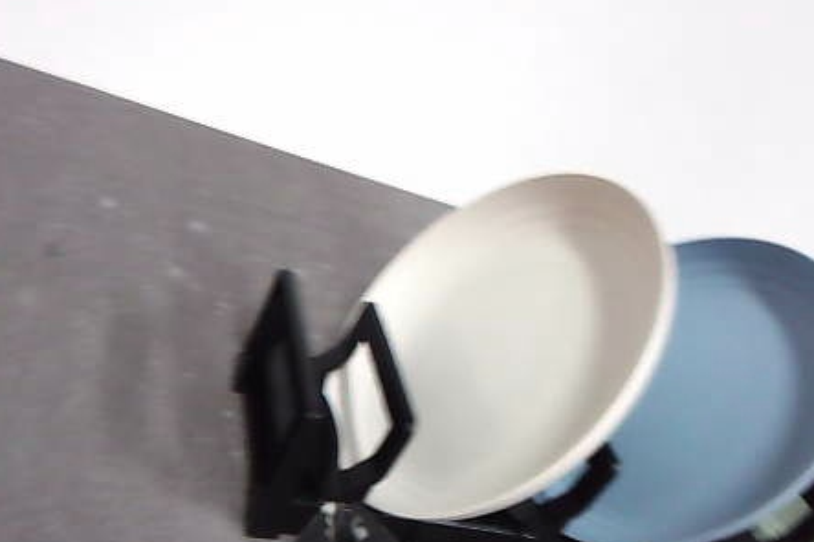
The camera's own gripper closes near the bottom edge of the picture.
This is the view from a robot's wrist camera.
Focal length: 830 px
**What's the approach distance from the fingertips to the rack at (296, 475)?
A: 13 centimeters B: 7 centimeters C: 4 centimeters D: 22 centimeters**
D

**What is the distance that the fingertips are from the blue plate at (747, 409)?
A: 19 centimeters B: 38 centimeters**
B

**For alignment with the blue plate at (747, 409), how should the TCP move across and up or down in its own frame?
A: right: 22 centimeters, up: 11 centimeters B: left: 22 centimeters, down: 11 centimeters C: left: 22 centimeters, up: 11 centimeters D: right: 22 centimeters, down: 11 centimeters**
D

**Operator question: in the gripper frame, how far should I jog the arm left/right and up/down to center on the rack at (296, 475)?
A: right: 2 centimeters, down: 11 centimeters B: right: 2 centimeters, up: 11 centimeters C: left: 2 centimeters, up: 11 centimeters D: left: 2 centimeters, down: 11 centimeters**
D

